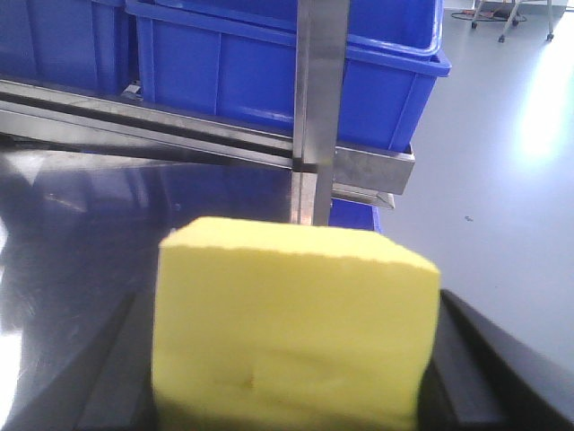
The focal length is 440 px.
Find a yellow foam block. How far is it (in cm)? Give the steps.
Pixel: (291, 328)
Endpoints: (155, 322), (434, 337)
Span in pixels = sqrt((434 - 155)**2 + (337 - 322)**2) = 279 px
Actual span ~ 5.2 cm
Depth = focal length * actual span / span in pixels = 440 * 5.2 / 279 = 8.2 cm
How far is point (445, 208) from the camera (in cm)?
214.9
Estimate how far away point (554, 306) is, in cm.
165.2
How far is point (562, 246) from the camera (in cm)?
194.2
